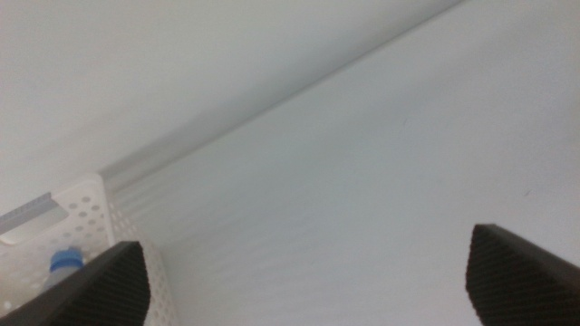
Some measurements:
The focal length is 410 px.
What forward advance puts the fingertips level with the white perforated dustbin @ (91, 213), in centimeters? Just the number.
31.0

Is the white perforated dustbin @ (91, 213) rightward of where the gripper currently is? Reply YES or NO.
NO

